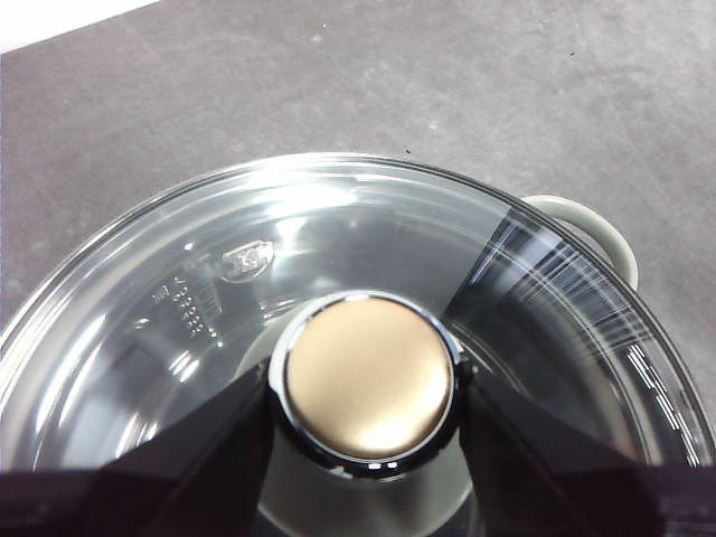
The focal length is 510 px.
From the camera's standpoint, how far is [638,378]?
0.655ft

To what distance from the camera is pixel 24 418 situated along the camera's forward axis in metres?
0.173

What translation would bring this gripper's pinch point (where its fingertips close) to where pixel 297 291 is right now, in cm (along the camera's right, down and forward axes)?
(-3.3, -1.6, 10.8)

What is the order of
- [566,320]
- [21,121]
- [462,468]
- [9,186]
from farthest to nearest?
[21,121] > [9,186] > [566,320] > [462,468]

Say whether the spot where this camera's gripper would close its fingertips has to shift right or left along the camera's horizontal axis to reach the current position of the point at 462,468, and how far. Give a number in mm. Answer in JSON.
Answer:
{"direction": "right", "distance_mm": 24}

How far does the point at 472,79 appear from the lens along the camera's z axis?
0.482 m

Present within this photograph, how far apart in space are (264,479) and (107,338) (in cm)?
11.7

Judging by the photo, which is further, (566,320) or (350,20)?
(350,20)

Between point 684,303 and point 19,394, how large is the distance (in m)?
0.400

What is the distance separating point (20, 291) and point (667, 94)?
571 mm

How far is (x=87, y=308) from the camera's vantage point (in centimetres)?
19.6

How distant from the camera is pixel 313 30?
505 mm

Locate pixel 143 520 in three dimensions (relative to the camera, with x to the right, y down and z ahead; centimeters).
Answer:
(-2.8, 3.2, 6.4)

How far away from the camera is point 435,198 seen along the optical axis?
0.233 m

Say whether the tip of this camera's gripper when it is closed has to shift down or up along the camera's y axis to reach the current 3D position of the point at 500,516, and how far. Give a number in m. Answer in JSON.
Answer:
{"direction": "down", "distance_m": 0.020}

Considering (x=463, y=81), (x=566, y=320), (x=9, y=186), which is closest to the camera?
(x=566, y=320)

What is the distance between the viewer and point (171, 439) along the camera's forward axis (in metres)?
0.088

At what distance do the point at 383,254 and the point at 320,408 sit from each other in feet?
0.460

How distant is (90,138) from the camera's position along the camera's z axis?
0.408m

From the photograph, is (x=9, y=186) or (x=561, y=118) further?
(x=561, y=118)

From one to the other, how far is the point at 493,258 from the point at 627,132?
0.311 m

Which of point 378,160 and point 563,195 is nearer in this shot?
point 378,160

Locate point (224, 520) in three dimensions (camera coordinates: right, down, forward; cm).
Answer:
(-2.5, 4.5, 9.0)

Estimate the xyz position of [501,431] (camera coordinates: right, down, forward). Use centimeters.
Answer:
(2.5, 3.0, 9.3)

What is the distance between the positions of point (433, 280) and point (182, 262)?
0.373ft

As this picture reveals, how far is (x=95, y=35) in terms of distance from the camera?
47.8 centimetres

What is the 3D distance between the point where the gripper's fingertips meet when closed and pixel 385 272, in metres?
0.114
